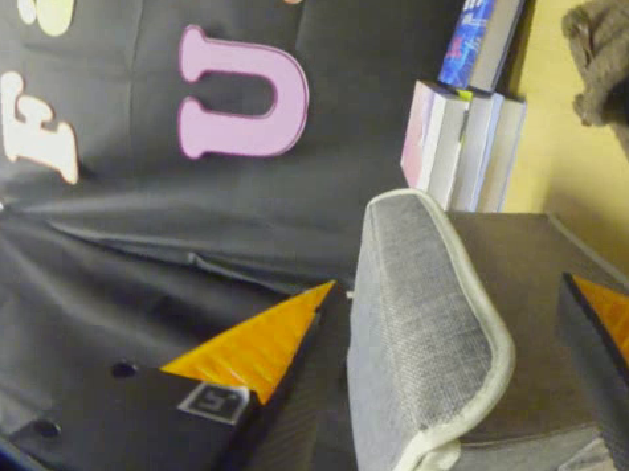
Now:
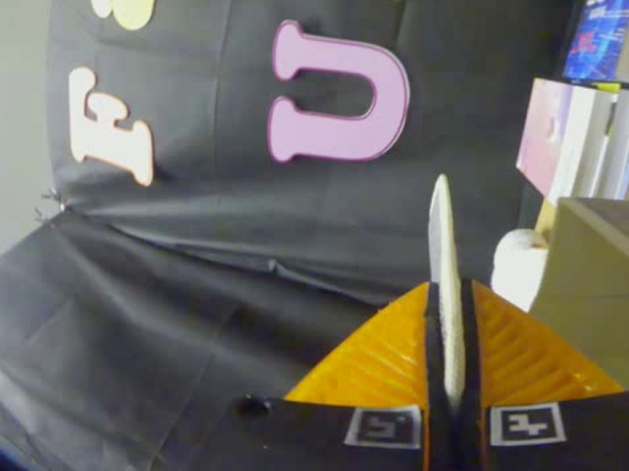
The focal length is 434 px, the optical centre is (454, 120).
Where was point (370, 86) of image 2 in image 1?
[271, 87]
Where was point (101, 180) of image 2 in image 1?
[33, 179]
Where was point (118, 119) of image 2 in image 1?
[44, 121]
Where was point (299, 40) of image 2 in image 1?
[203, 44]
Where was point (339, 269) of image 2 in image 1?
[254, 261]
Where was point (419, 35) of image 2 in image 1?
[316, 37]
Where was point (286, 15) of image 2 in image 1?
[191, 20]
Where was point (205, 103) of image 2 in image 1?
[121, 105]
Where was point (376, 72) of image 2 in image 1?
[276, 73]
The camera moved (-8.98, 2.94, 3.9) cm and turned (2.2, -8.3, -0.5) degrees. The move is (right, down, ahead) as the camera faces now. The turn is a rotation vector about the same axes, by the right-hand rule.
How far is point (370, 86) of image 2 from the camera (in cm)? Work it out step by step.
Match in image 1: (271, 87)
Lens distortion: too large to triangulate
Depth ≈ 85.1 cm
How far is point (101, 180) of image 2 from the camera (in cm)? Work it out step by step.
Match in image 1: (33, 179)
Lens distortion: too large to triangulate
Depth ≈ 83.0 cm
